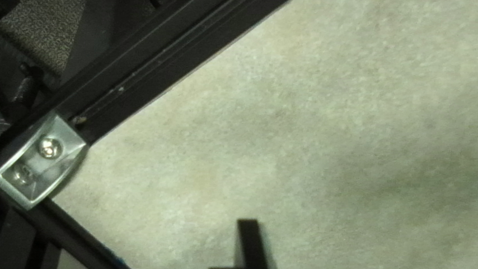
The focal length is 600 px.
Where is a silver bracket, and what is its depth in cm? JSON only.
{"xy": [40, 165], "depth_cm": 22.6}
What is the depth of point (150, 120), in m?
0.22
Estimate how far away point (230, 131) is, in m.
0.23
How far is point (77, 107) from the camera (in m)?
0.22
